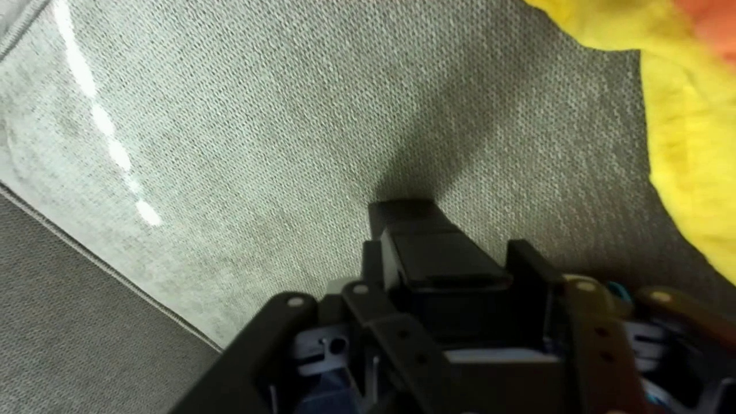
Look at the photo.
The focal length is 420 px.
**Judging from the image, how far is the spot at (26, 313) from the spot at (614, 20) (centimetres)?**
Estimated: 48.6 centimeters.

**What's the camera depth reading for the spot at (100, 118) (centimetres)?**
Roughly 31.0 centimeters from the viewpoint.

**Who's farther from the camera here, the spot at (614, 20) or the spot at (26, 313)?**
The spot at (26, 313) is the more distant one.

**Say whether the spot at (360, 308) sits closer to the lens than the spot at (630, 82) does.**
Yep.

**Need depth of the spot at (133, 17) from the camera. Use centimetres.**
The spot at (133, 17) sits about 26.5 centimeters away.

**The spot at (630, 82) from the spot at (342, 176), distance (centimetres)?**
It comes to 19.3 centimeters.

**I'd like to know the distance between the spot at (133, 17) and the spot at (360, 308). Use centimetres.**
Roughly 25.7 centimeters.

